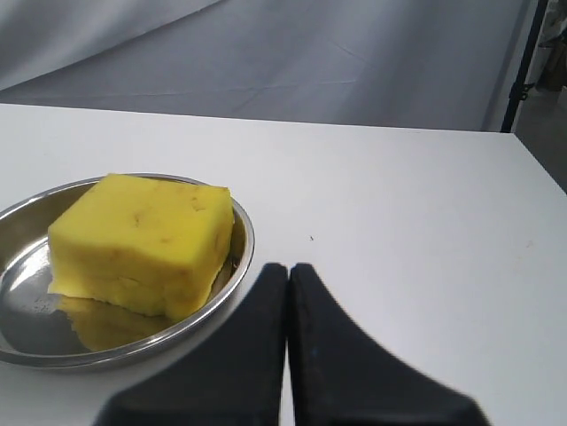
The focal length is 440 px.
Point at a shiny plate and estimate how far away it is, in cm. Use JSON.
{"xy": [48, 330], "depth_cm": 33.7}
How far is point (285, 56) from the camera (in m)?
1.139
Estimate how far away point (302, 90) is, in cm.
118.9
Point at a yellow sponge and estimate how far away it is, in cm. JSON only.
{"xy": [140, 246], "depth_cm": 32.4}
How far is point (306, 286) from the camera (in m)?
0.101
